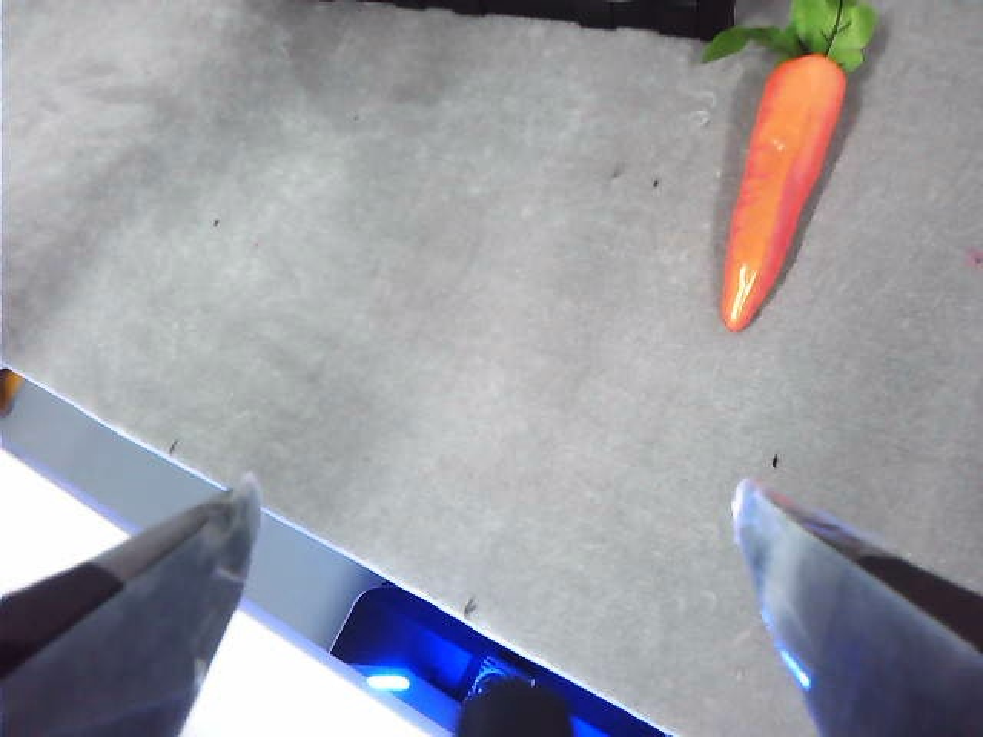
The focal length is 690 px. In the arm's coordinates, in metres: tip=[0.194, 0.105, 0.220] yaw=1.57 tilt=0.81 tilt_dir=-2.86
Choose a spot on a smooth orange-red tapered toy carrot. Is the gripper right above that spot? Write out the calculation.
Smooth orange-red tapered toy carrot: at (779, 181)
Spot straight below the gripper: (626, 596)
Gap right in the image ≈ 0.088 m
Gap up in the image ≈ 0.185 m
Image right, in the arm's axes = (cos(yaw), sin(yaw)) = (cos(1.57), sin(1.57)) = (0.001, 1.000)
Image up, in the arm's axes = (-sin(yaw), cos(yaw)) = (-1.000, 0.001)
Move = gap right × image right + gap up × image up = 0.088 × (0.001, 1.000) + 0.185 × (-1.000, 0.001) = (-0.185, 0.088) m
Goal = tip + move = (0.194, 0.105) + (-0.185, 0.088) = (0.009, 0.193) m
Length of the move = √((-0.185)² + 0.088²) = 0.205 m
Lined up (within 0.02 m)? 0.205 ≥ 0.02, so no
